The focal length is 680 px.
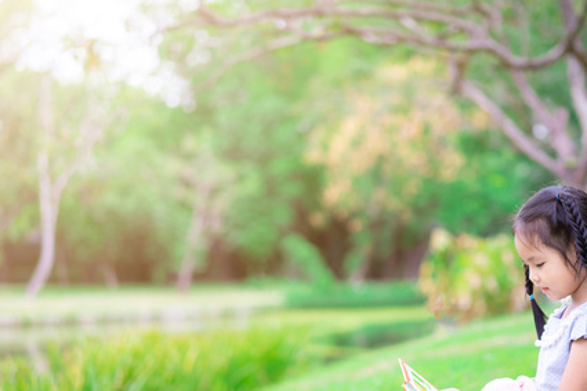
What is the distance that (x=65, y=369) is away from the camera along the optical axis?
6220mm

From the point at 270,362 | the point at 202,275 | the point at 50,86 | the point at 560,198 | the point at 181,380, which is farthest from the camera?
the point at 202,275

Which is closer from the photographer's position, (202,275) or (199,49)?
(199,49)

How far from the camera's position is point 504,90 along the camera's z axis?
40.8 feet

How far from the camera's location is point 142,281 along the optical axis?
3127 centimetres

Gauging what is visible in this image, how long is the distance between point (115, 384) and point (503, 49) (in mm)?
5110

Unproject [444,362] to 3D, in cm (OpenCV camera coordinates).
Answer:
(124, 138, 544)

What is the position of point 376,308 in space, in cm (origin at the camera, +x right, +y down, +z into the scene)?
(249, 340, 2011)

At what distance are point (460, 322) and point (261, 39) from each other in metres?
5.63

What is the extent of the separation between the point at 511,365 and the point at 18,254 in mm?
21863

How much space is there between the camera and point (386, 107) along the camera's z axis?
43.7 feet

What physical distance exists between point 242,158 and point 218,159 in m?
1.46

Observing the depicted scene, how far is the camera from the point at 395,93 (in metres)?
13.5

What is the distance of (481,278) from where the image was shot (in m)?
10.9

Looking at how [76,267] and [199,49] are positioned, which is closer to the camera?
[199,49]

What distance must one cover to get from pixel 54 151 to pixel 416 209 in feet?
47.5

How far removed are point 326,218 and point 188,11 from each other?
22.4 metres

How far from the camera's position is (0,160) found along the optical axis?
19.1 m

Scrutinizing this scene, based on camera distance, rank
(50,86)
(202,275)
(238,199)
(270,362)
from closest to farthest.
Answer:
(270,362)
(50,86)
(238,199)
(202,275)

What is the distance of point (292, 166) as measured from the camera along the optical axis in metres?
27.7

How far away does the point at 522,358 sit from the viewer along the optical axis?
4646 mm

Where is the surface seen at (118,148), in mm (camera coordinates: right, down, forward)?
(-6276, -1664, 25455)

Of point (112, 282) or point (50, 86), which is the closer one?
point (50, 86)
